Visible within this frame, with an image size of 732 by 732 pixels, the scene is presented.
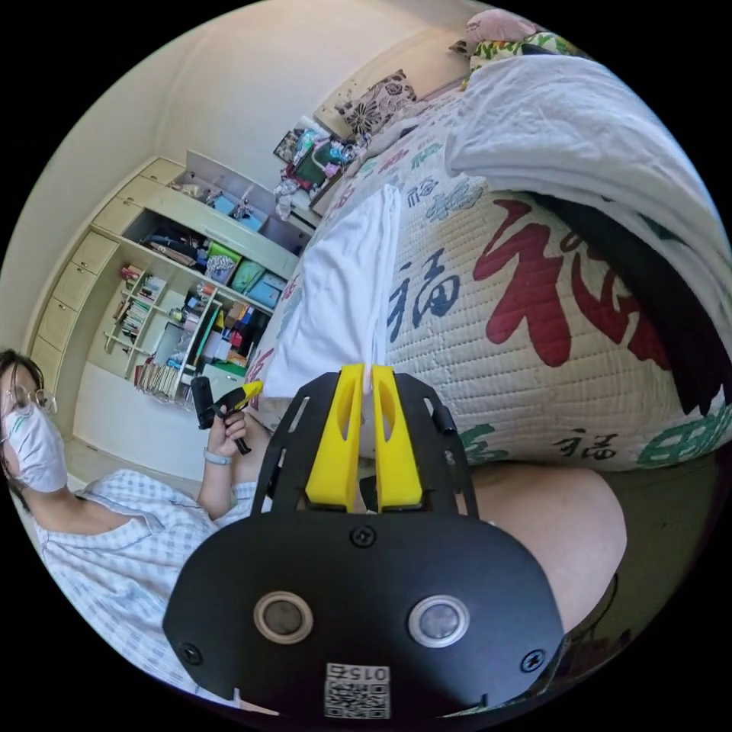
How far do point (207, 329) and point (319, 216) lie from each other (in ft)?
5.570

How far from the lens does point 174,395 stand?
1.599 meters

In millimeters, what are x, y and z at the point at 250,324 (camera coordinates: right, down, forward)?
(-1313, -533, 2178)

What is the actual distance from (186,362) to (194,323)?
42.6cm

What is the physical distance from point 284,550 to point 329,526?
0.013 meters

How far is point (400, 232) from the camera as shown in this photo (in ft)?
0.958

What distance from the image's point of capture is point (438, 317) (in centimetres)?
18.2

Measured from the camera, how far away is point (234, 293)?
6.709 feet

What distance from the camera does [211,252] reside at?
75.45 inches

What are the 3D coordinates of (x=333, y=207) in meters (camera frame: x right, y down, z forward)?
(-0.155, -0.762, 0.822)

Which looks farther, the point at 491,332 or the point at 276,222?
the point at 276,222

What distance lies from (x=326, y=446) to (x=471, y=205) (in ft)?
0.947

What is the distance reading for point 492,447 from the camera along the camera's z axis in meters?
0.181

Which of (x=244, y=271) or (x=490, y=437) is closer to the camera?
(x=490, y=437)

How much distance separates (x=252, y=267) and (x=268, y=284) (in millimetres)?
312

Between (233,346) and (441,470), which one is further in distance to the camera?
(233,346)

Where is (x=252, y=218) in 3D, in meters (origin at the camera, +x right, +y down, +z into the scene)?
(-1.579, -2.102, 2.250)

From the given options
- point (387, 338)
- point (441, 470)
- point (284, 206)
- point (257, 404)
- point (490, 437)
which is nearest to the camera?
point (441, 470)

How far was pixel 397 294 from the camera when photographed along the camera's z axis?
9.61 inches

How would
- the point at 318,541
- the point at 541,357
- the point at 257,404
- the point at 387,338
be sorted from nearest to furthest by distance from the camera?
the point at 318,541
the point at 541,357
the point at 387,338
the point at 257,404

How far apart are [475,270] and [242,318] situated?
8.193ft

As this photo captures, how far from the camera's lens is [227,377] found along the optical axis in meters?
1.996

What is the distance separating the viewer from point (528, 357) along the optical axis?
12.1 centimetres
